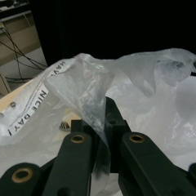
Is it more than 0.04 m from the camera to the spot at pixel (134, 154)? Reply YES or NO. YES.
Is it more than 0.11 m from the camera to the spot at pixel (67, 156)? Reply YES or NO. NO.
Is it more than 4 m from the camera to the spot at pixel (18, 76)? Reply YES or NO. NO.
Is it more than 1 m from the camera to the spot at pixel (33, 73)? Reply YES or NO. YES.
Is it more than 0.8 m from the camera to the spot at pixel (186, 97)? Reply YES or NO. NO.
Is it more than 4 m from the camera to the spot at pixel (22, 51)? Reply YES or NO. NO.
